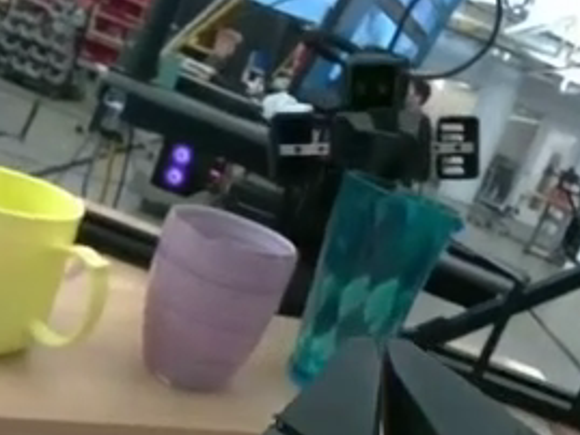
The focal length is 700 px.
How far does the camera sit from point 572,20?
4921 mm

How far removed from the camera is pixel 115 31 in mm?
4889

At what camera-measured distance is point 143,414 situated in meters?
0.378

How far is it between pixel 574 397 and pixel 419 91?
42.9 centimetres

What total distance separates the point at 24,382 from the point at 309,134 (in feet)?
1.092

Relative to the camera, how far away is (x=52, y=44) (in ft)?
16.044

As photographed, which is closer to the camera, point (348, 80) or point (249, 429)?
point (249, 429)

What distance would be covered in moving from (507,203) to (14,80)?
3.578m

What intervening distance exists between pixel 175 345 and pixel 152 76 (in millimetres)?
867

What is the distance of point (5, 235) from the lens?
363 millimetres

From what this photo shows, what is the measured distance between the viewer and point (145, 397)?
39.9cm

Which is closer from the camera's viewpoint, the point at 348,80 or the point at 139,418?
the point at 139,418

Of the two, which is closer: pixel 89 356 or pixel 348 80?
pixel 89 356

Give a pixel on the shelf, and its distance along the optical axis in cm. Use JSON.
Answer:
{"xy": [9, 388], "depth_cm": 35.8}

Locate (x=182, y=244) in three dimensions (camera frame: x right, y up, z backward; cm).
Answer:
(-6.4, -1.6, -41.9)

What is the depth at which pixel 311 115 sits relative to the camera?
610 millimetres

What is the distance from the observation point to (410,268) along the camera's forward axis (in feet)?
1.631

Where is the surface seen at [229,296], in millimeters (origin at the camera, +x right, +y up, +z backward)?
(-36, -48, -422)
